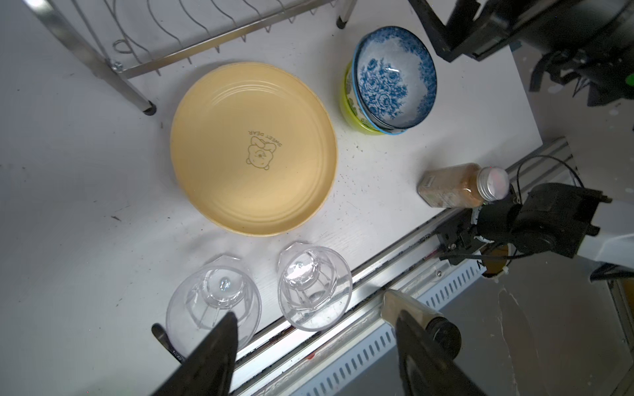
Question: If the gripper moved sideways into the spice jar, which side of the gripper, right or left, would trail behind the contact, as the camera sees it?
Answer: Left

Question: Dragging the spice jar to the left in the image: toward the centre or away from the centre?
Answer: Toward the centre

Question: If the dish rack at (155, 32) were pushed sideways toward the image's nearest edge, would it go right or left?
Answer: Left

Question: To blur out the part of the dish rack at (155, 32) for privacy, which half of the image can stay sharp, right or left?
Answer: Right

